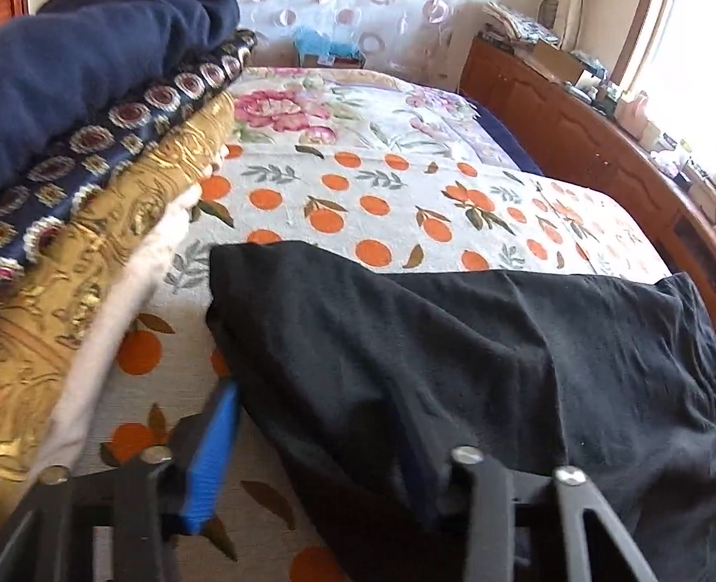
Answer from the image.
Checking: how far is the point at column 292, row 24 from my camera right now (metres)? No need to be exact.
About 1.43 metres
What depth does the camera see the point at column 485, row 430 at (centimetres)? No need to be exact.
About 14 centimetres
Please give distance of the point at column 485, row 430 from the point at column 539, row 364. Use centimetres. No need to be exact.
About 5 centimetres
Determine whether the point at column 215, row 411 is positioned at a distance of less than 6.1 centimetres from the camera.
No
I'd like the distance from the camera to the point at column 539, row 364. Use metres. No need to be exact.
About 0.16 metres
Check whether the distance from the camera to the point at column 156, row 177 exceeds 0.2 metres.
No
